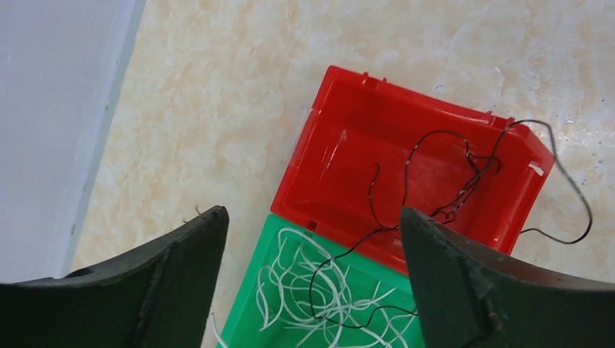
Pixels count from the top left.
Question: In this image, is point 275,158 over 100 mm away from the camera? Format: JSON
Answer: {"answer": true}

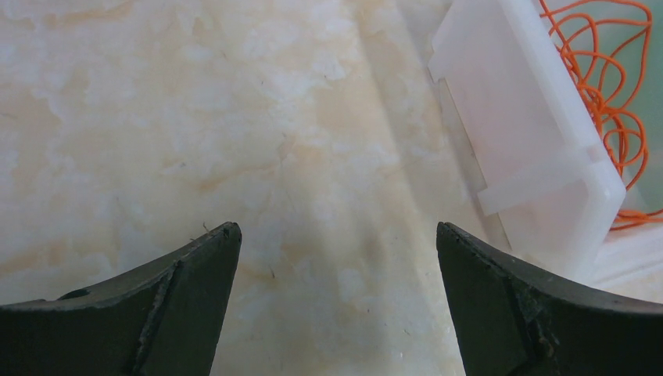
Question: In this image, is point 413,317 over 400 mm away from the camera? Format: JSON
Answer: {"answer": false}

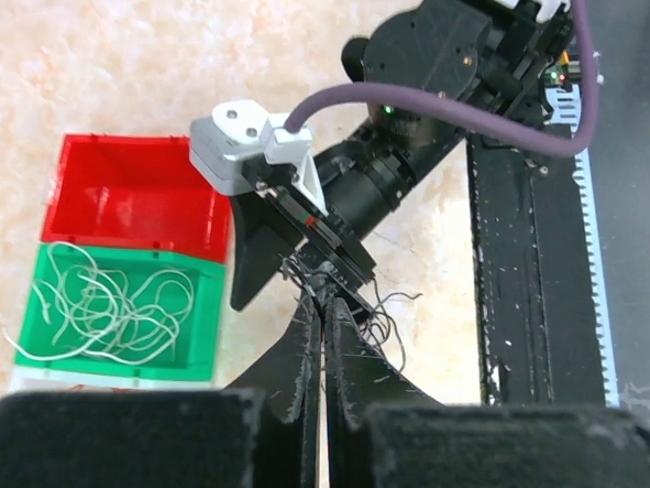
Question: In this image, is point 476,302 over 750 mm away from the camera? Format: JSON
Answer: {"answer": false}

